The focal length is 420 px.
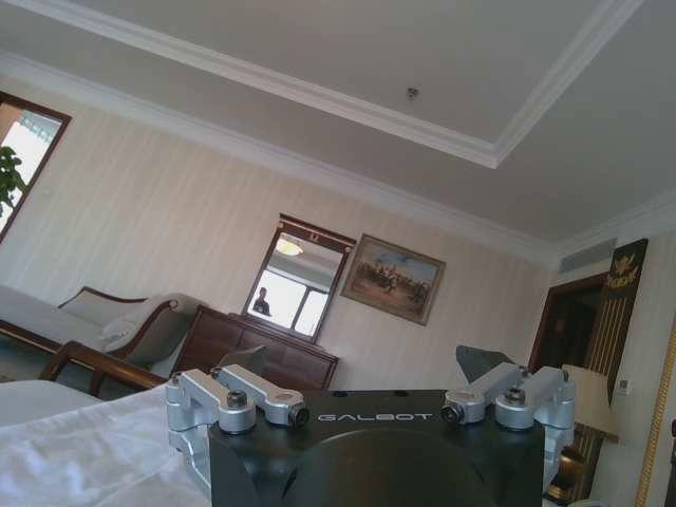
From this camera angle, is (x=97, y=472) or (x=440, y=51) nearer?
(x=97, y=472)

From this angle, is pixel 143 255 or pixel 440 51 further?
pixel 143 255

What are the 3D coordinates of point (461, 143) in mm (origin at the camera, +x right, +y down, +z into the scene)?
(847, -810, 2898)

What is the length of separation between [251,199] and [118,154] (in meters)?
1.330

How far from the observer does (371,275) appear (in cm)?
368.7

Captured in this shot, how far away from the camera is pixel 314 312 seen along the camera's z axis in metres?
3.590

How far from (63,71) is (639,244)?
4.954 meters

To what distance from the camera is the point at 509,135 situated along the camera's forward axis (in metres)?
2.645

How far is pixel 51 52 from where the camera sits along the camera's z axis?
359.9 cm

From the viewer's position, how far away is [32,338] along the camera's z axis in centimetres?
281.1

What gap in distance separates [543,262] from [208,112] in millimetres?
3268

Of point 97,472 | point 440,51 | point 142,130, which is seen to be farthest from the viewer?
point 142,130

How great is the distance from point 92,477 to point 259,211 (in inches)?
127.09

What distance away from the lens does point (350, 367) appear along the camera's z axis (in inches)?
138.94

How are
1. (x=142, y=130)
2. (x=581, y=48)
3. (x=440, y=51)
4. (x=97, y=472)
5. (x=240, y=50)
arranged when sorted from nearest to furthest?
(x=97, y=472) < (x=581, y=48) < (x=440, y=51) < (x=240, y=50) < (x=142, y=130)

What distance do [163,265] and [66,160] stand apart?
1.399m

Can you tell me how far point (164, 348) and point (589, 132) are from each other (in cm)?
323.1

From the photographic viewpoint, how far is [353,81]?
2.731 m

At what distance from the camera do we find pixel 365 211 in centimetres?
380.7

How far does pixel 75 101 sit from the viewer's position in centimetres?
395.8

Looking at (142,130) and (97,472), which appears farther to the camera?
(142,130)

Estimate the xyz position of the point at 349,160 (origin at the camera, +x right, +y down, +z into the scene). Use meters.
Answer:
(0.081, -0.851, 3.574)

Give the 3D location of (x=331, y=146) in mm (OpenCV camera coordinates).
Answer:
(-70, -936, 3451)
